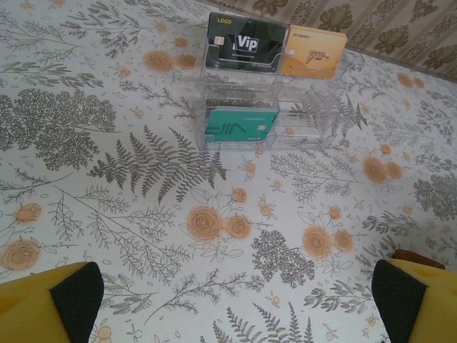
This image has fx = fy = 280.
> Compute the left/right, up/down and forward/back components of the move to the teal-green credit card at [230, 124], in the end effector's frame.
0.3 cm to the left / 2.6 cm down / 26.7 cm forward.
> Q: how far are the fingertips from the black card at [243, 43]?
29.2 cm.
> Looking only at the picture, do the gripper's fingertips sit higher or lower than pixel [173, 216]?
Lower.
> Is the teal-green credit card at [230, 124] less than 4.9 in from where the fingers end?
No.
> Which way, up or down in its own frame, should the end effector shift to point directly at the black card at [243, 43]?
Up.
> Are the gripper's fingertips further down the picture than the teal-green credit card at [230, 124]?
Yes.
